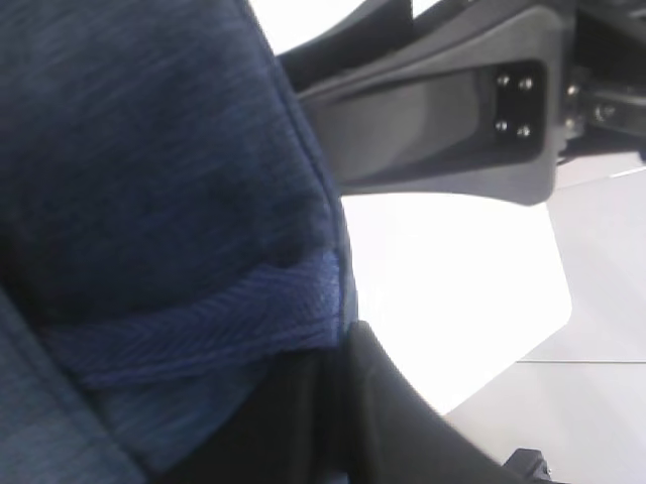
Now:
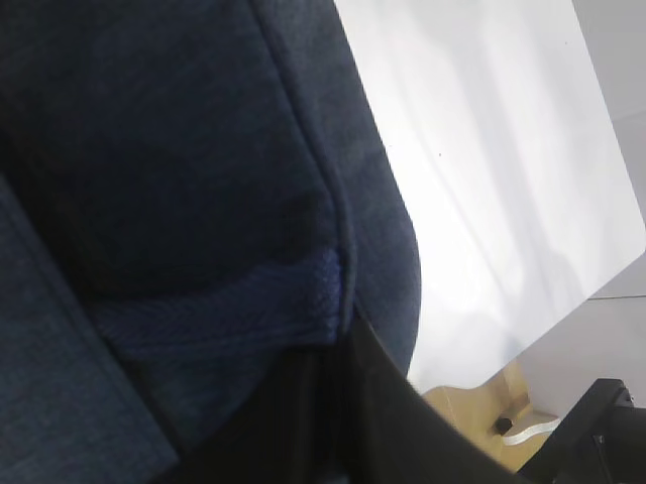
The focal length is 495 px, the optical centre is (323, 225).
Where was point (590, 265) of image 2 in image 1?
[516, 330]
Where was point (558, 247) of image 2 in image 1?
[486, 310]
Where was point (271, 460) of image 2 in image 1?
on the gripper
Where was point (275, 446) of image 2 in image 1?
on the gripper
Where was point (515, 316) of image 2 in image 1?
[440, 378]
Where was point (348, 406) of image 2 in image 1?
on the gripper
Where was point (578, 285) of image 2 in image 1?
[504, 350]
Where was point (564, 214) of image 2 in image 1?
[494, 277]
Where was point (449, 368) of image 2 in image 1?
hidden
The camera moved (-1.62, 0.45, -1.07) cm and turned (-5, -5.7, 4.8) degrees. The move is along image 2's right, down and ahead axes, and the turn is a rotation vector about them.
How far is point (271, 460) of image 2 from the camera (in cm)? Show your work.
Match in image 1: it moves with the camera, so can't triangulate
Depth by eye: about 6.6 cm
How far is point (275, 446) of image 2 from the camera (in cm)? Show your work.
Match in image 1: it moves with the camera, so can't triangulate
Depth by eye: about 7.0 cm
